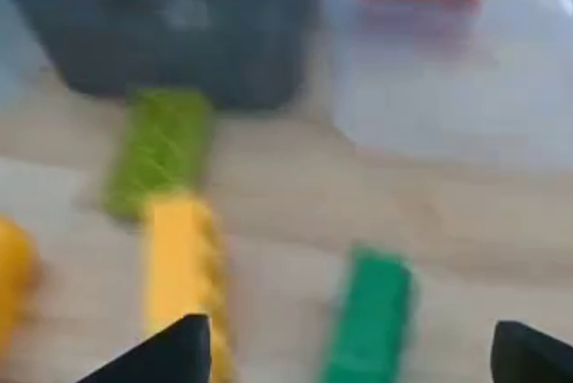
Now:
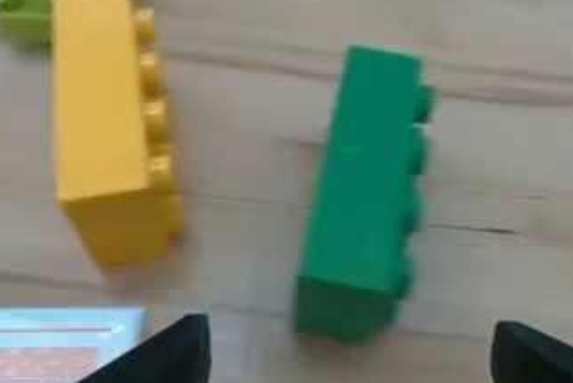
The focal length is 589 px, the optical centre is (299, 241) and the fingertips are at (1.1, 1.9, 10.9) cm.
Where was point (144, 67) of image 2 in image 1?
[207, 255]
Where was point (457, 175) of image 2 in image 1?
[441, 334]
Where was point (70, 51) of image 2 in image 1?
[158, 244]
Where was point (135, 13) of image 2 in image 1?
[200, 216]
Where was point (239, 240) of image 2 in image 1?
out of view
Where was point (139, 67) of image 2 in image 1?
[203, 255]
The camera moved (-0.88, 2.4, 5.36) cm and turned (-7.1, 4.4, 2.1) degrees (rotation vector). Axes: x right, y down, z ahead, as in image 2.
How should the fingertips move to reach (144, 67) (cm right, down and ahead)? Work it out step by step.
Match in image 1: (207, 255)
Lens distortion: small
Without the rotation = (207, 255) rotated by (7.1, -4.4, -2.1) degrees = (159, 186)
Shift in y = 186 - 67 = 119 px
Pixels from centre = 186 - 241 = -55 px
Depth = (focal length · move down - pixels from centre · move ahead) / shift = (589 · 2.4 - (-55) · 5.36) / 119 = (1413.6 - (-294.8)) / 119 = 1708.4 / 119 = 14.4 cm
Right of the camera = (x - centre x) · depth / focal length = (144 - 299) · 14.4 / 589 = -3.8 cm
Down from the camera = (y - centre y) · depth / focal length = (67 - 241) · 14.4 / 589 = -4.3 cm
Offset = (right, down, depth) - fingertips = (-3.8, -4.3, 14.4) - (1.1, 1.9, 10.9) = (-4.9, -6.2, 3.5) cm
Between the fingers? no
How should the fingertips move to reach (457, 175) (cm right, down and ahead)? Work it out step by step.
Match in image 1: (441, 334)
Lens distortion: small
Without the rotation = (441, 334) rotated by (7.1, -4.4, -2.1) degrees = (394, 255)
Shift in y = 255 - 175 = 80 px
Pixels from centre = 255 - 241 = 14 px
Depth = (focal length · move down - pixels from centre · move ahead) / shift = (589 · 2.4 - 14 · 5.36) / 80 = (1413.6 - 75.04) / 80 = 1338.56 / 80 = 16.7 cm
Right of the camera = (x - centre x) · depth / focal length = (457 - 299) · 16.7 / 589 = 4.5 cm
Down from the camera = (y - centre y) · depth / focal length = (175 - 241) · 16.7 / 589 = -1.9 cm
Offset = (right, down, depth) - fingertips = (4.5, -1.9, 16.7) - (1.1, 1.9, 10.9) = (3.4, -3.8, 5.8) cm
Between the fingers? no
